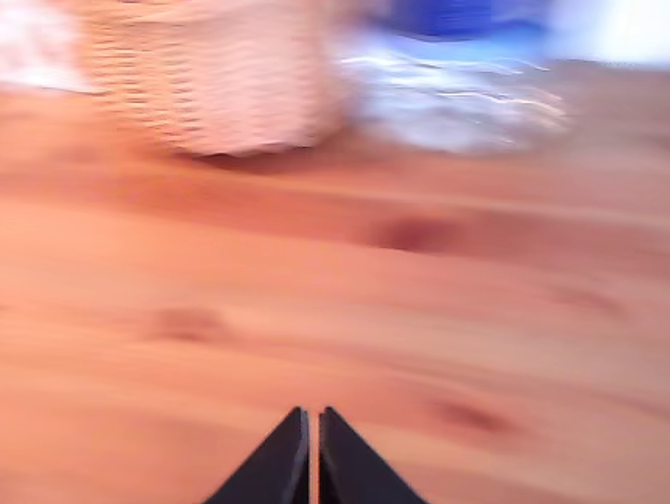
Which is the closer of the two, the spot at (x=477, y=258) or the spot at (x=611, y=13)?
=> The spot at (x=477, y=258).
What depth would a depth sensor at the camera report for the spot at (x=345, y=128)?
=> 22.1 in.
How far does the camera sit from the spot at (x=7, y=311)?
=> 16.9 in.
